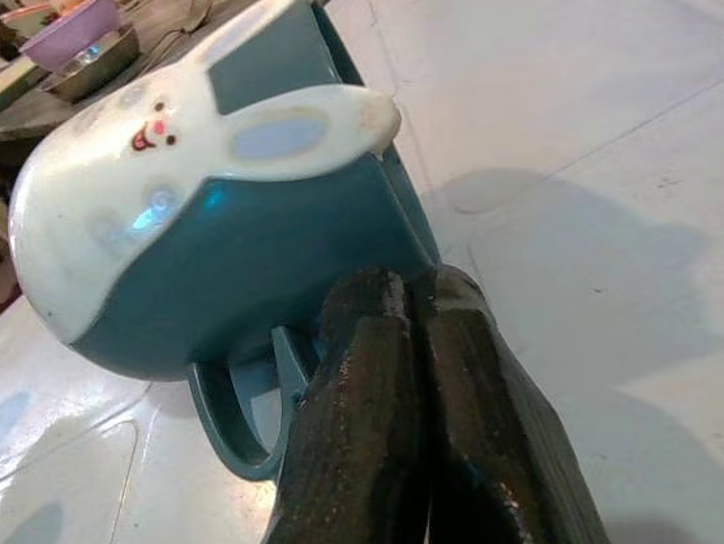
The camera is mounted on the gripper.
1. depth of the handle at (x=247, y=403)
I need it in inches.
About 5.6 in from the camera.
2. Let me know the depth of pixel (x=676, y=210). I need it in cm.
12.3 cm, roughly.
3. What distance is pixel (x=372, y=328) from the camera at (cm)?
Its depth is about 7.3 cm.
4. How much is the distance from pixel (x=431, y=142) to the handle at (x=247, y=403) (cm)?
Estimated: 11.4 cm.
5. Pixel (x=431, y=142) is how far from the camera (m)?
It's 0.196 m away.
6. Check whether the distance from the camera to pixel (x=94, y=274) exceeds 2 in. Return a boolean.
true
